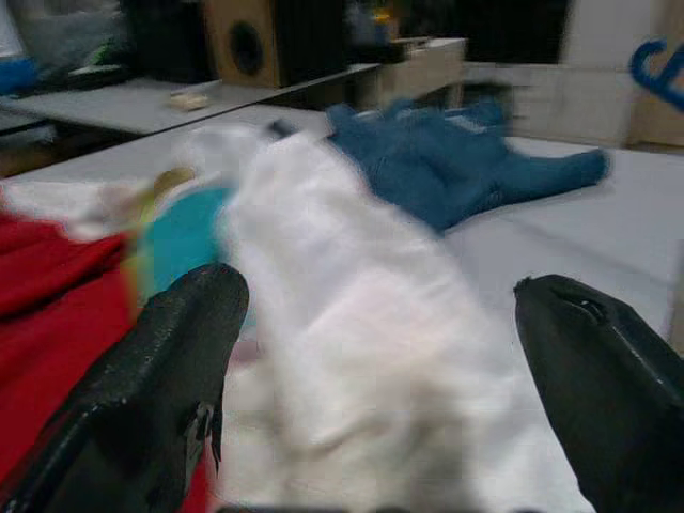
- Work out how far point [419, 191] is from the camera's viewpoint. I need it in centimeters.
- Its depth is about 35.1 cm.
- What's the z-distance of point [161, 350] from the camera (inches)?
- About 2.5 in.
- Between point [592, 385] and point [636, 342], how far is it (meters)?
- Looks like 0.010 m.
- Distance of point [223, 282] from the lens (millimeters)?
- Close to 91 mm.
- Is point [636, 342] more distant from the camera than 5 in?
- No.
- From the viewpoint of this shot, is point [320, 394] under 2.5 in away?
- No.
